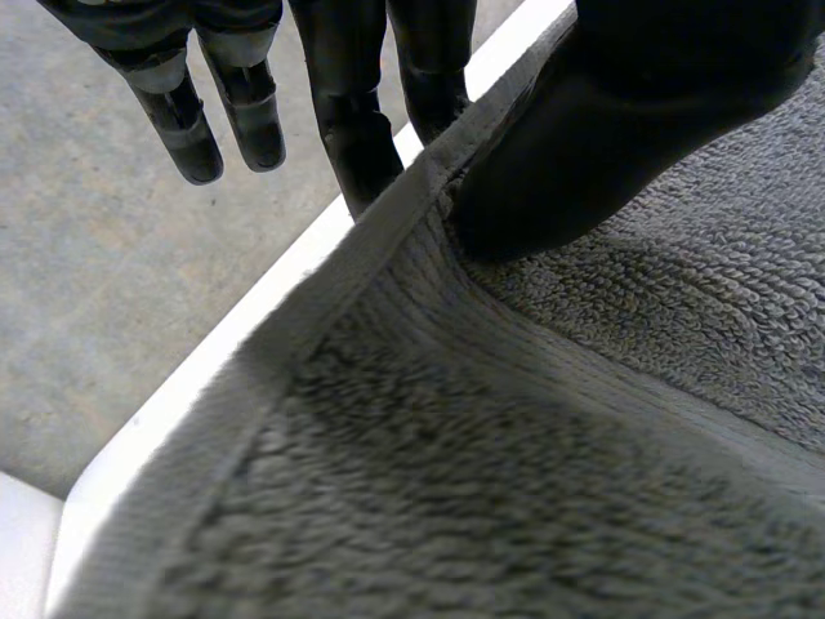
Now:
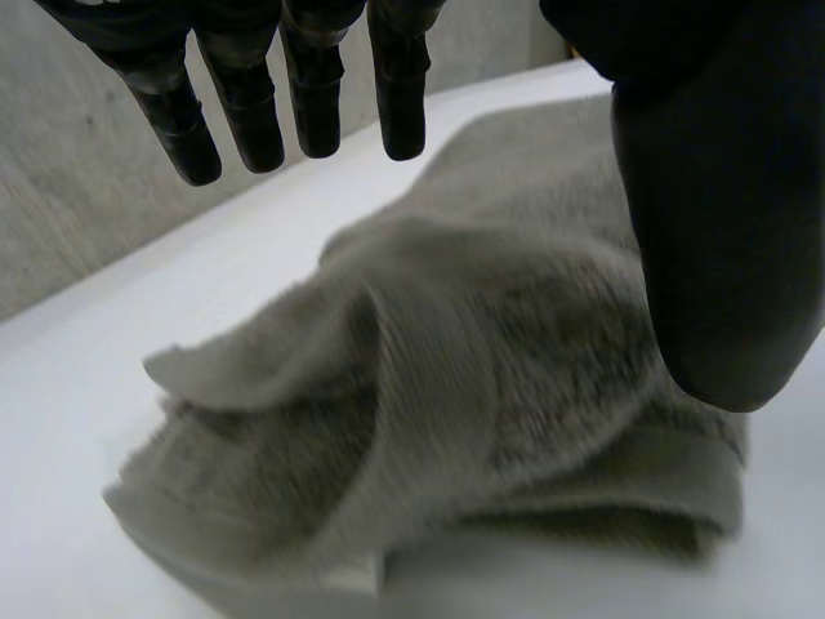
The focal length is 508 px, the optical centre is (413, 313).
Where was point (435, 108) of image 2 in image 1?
out of view
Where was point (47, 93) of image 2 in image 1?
out of view
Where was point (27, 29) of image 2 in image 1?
out of view
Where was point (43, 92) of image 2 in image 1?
out of view
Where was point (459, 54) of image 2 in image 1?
out of view
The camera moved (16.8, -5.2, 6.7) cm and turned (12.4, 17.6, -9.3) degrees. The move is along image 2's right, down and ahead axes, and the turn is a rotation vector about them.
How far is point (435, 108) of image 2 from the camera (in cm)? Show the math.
In image 1: out of view, so can't triangulate
Depth by eye ~ 81.5 cm
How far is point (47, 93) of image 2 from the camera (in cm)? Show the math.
In image 1: out of view, so can't triangulate
Depth by eye ~ 55.3 cm
